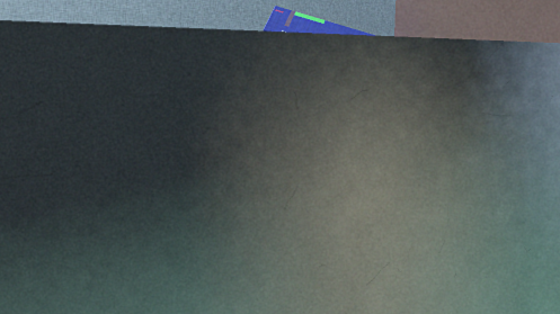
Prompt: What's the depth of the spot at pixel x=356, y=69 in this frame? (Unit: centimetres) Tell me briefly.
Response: Depth: 31.2 centimeters.

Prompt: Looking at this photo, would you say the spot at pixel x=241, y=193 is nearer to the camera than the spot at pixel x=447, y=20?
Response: Yes.

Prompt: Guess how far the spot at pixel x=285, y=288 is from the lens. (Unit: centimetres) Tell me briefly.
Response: Maybe 30.0 centimeters.

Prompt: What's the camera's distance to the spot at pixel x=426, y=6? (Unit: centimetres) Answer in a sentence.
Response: I'd estimate 117.1 centimeters.

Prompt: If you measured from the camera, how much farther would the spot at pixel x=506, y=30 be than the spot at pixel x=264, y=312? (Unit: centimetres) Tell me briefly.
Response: 79.1 centimeters farther.

